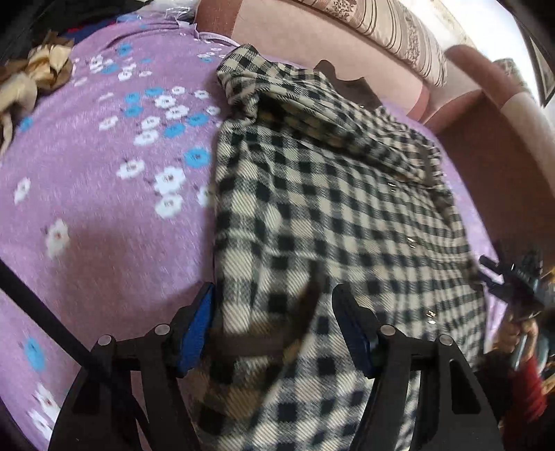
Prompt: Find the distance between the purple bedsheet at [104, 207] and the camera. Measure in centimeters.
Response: 11.3 cm

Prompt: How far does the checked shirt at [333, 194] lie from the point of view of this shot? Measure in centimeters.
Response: 18.5 cm

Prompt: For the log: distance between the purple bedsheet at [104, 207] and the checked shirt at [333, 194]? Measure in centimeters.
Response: 18.6 cm

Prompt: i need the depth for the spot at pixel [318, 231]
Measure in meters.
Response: 0.154 m

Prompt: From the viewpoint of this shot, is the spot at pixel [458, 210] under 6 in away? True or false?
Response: false

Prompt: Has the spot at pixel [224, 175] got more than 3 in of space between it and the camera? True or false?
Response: true

